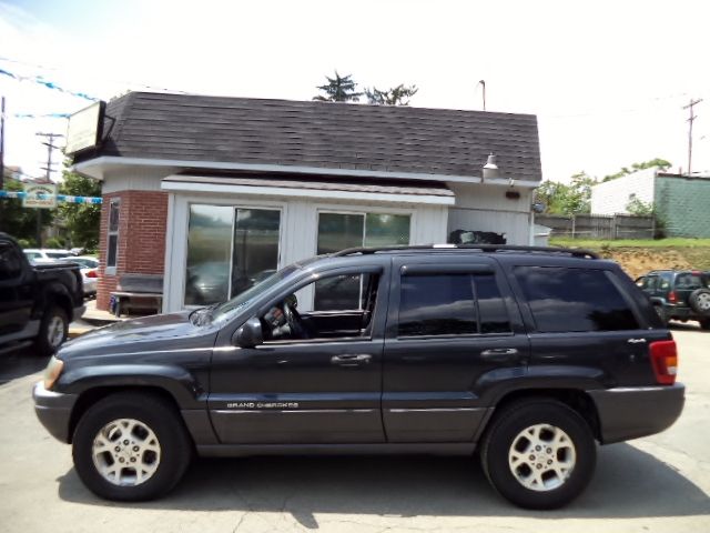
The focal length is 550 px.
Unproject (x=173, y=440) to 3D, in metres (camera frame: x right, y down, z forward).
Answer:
(-1.22, 1.17, 3.72)

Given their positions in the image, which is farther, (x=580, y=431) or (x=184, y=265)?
(x=184, y=265)

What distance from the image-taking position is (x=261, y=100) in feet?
40.9

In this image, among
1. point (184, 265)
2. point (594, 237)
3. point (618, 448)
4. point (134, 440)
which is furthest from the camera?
point (594, 237)

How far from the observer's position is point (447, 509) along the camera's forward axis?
12.4 ft

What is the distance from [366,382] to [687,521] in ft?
7.65

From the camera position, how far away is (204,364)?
373 cm

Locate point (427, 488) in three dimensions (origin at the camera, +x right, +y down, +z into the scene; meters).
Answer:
(0.54, 1.65, 4.13)

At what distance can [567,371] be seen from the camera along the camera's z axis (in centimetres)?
381

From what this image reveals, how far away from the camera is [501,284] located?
4.00m

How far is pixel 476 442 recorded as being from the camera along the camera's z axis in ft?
12.7

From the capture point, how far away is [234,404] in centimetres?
372

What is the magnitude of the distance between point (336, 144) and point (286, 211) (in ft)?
6.87

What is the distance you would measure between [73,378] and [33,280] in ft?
16.6

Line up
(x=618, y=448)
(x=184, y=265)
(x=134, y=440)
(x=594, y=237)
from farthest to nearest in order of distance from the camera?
(x=594, y=237) → (x=184, y=265) → (x=618, y=448) → (x=134, y=440)

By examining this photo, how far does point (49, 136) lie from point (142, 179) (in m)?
43.9

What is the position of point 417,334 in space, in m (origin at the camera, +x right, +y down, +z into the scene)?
(0.44, 0.48, 3.87)

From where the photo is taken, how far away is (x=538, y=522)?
3.63m

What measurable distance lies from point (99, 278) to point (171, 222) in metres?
3.29

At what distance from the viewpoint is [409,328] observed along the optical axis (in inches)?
153

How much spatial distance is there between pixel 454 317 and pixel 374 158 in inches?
332

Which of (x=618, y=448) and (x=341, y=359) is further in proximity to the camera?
(x=618, y=448)

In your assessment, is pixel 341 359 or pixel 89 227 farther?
pixel 89 227
